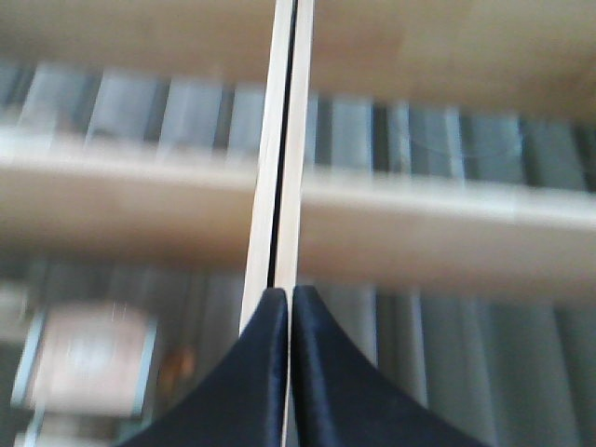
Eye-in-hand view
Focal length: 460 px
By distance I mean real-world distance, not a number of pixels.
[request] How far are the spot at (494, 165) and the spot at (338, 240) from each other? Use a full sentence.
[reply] Taking depth into account, the spot at (494, 165) and the spot at (338, 240) are 46.8 centimetres apart.
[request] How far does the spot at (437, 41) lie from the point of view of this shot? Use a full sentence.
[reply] Relative to the camera, the spot at (437, 41) sits at a depth of 69.2 centimetres.
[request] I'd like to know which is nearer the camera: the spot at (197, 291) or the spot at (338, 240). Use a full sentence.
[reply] Of the spot at (197, 291) and the spot at (338, 240), the camera is closer to the spot at (338, 240).
